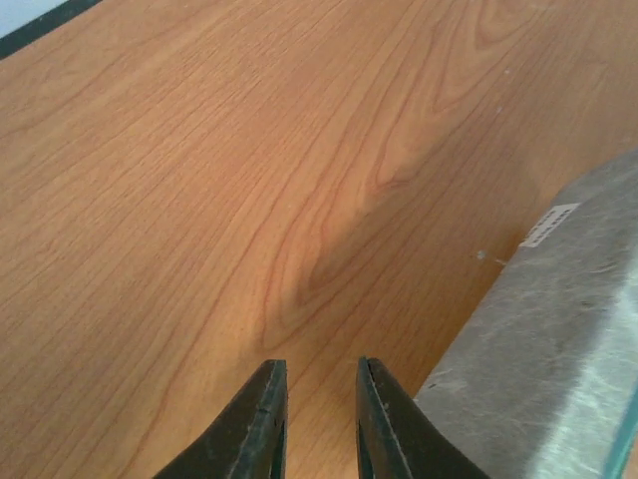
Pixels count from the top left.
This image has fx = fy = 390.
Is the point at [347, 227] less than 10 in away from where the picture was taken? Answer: yes
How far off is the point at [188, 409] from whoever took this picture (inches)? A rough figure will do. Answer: 6
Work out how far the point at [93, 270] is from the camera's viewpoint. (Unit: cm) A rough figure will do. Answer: 17
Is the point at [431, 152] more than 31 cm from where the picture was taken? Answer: no
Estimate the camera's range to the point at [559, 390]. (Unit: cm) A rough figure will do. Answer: 9
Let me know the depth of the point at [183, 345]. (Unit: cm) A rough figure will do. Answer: 16
